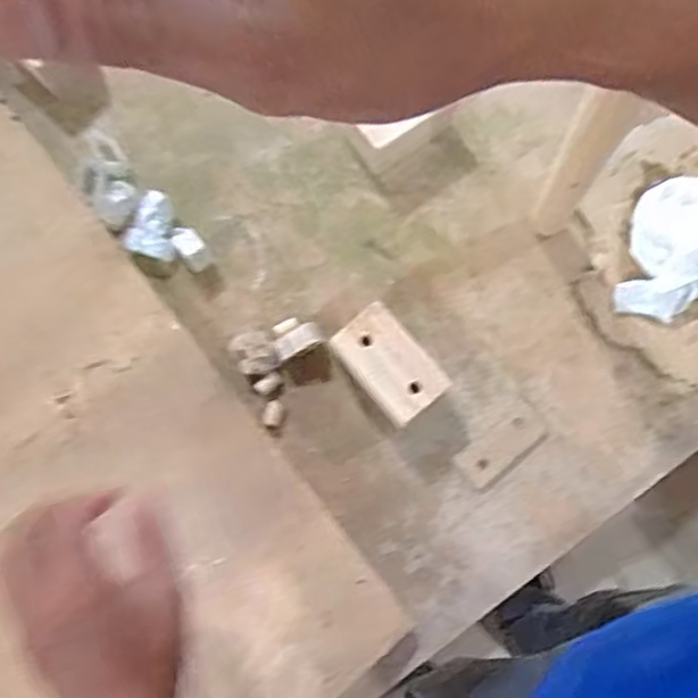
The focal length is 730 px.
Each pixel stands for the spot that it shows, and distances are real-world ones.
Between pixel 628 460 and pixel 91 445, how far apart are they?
438 mm

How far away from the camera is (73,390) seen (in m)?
0.585

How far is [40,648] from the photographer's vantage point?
399mm

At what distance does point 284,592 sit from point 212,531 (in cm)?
7.5

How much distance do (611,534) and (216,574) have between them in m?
0.976

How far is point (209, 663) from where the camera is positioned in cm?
56.4

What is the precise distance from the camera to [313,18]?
0.526ft

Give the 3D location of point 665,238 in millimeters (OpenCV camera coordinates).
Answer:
(272, -95, 625)

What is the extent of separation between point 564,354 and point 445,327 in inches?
4.10

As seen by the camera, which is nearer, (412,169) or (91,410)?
(91,410)

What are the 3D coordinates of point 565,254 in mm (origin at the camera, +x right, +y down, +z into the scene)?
(191, -84, 639)

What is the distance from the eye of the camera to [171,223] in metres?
0.642

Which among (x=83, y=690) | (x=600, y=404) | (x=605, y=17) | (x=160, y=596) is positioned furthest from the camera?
(x=600, y=404)

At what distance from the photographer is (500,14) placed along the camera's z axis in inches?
6.32

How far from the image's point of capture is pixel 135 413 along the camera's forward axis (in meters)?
0.584

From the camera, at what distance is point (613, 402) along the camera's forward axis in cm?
61.4

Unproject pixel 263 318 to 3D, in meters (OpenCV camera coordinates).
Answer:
(-0.074, -0.026, 0.624)

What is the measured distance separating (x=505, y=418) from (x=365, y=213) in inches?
8.57

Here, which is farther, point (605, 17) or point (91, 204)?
point (91, 204)

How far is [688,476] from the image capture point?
50.58 inches

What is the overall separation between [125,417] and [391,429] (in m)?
0.218

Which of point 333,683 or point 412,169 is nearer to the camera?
point 333,683

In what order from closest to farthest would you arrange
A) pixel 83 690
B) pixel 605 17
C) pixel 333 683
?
pixel 605 17
pixel 83 690
pixel 333 683
